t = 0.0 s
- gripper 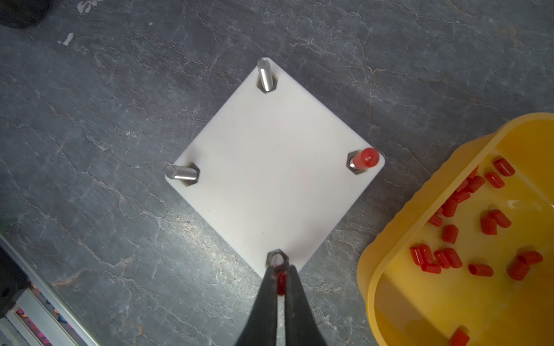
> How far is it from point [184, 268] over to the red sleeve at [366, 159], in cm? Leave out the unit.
23.7
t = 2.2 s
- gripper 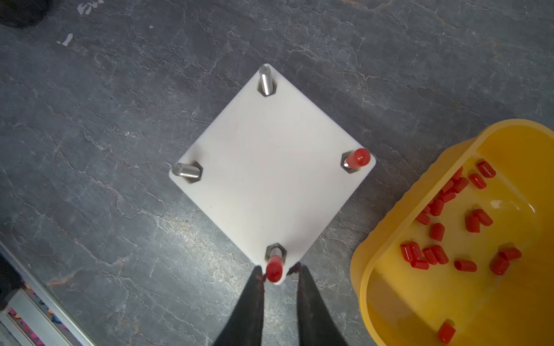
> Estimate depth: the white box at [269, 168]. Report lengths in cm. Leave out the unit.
13.7
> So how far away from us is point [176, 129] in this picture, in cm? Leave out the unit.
25.5
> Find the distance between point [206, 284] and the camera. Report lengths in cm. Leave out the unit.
23.5
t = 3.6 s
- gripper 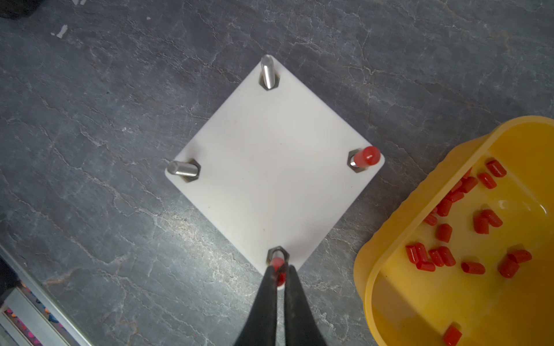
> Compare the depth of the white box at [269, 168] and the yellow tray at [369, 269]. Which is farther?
yellow tray
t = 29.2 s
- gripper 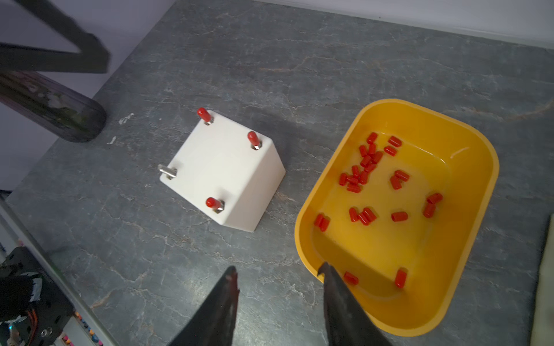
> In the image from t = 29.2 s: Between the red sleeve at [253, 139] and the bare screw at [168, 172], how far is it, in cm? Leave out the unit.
11.2
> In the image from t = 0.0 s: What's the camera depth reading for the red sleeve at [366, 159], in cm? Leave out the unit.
10.9
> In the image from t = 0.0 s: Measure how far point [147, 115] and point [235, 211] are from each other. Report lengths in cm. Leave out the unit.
21.1
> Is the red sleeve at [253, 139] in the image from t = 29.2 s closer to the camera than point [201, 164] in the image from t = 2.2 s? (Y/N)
N.
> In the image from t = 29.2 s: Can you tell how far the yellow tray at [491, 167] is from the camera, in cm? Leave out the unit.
22.4
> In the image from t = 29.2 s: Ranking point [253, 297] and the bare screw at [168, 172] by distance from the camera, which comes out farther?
point [253, 297]
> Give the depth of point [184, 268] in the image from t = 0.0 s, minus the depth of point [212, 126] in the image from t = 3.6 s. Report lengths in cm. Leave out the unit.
10.1
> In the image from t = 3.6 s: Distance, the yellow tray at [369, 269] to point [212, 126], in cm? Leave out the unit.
17.0
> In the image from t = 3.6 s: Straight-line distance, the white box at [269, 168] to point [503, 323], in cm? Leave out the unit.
29.9
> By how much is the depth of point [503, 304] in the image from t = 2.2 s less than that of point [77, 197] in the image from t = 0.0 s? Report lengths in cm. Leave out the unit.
3.3
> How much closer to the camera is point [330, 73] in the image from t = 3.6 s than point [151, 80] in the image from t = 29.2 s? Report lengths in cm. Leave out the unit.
23.6
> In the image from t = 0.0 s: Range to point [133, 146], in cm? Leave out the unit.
25.1
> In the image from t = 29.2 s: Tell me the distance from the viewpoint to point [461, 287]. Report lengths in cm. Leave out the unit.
23.9
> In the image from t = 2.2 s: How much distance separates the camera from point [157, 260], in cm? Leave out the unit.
23.9
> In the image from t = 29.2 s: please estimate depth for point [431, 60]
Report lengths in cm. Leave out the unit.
35.6
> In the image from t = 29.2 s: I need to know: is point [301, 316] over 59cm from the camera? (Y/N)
N.
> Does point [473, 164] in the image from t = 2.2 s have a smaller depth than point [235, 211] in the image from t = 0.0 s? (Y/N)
N.
